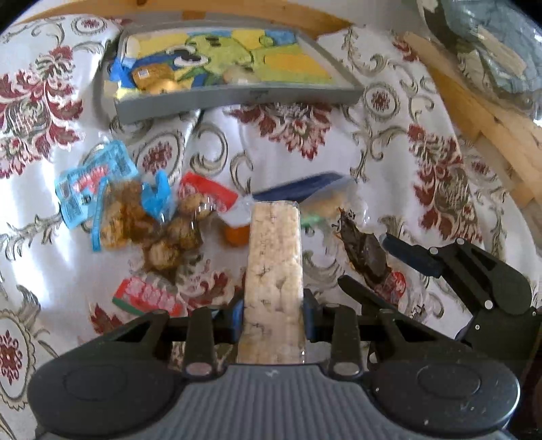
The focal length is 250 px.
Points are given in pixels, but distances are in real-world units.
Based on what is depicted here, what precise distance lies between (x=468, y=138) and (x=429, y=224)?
297 millimetres

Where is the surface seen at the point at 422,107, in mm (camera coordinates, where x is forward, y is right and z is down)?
(315, 241, -205)

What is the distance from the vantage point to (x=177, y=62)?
0.293 m

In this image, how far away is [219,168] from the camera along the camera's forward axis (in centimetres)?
24.9

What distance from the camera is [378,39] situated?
13.62 inches

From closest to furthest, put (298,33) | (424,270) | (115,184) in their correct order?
(424,270), (115,184), (298,33)

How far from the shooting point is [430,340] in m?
0.068

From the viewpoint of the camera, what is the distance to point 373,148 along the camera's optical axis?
13.55 inches

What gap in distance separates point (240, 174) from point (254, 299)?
16.5 cm

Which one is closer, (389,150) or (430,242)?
(430,242)

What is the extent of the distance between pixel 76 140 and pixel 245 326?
0.893ft

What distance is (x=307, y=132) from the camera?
0.970ft

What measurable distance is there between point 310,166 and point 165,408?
0.292m

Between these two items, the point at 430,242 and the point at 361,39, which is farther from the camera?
the point at 361,39

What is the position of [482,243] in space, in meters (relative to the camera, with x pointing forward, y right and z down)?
(0.240, 0.270, 0.011)

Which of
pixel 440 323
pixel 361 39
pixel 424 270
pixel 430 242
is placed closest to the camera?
pixel 424 270

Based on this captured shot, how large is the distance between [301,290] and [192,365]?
8.3 cm

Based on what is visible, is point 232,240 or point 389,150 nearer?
point 232,240

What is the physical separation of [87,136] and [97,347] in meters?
0.267

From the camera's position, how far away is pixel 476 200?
0.863 ft

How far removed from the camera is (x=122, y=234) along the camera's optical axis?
0.648ft

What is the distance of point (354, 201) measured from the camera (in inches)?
12.05

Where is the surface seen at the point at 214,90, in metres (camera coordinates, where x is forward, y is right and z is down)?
(0.239, -0.065, -0.160)
